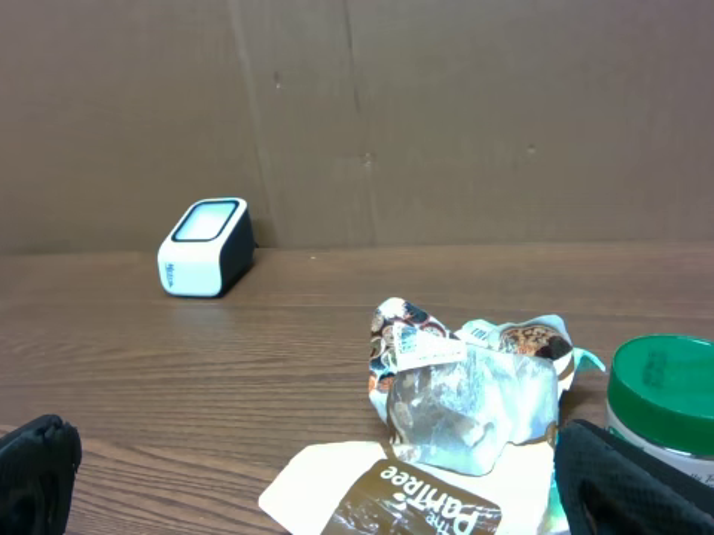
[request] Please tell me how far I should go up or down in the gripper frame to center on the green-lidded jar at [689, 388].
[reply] Down 7.7 cm.
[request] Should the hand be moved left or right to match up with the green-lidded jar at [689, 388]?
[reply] Right.
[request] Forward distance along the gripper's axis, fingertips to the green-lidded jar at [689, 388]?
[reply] About 11.2 cm.
